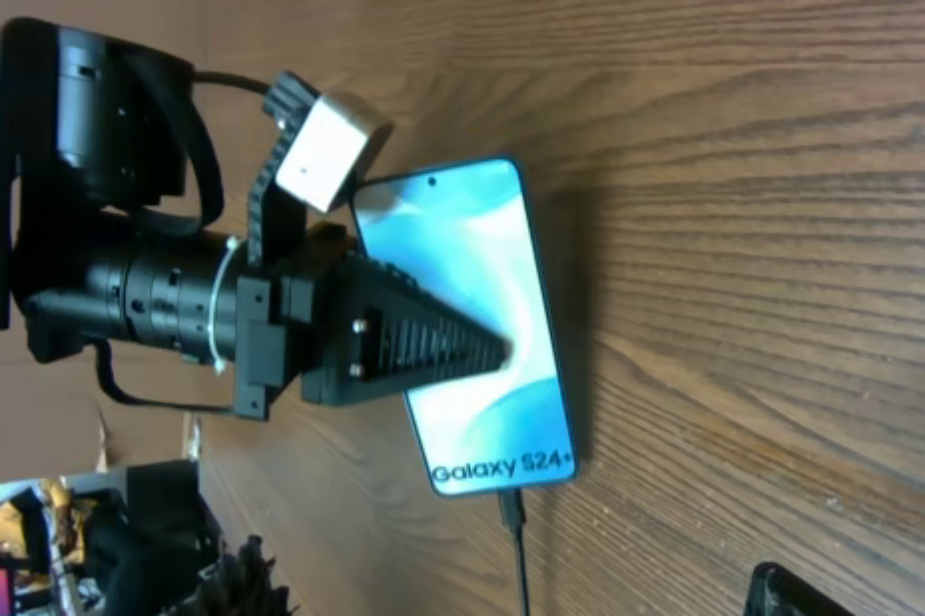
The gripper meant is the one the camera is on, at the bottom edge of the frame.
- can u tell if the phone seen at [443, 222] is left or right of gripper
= left
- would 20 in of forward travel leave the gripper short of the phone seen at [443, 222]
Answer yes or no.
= No
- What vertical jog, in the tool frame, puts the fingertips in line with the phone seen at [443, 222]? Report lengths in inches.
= 0.3 up
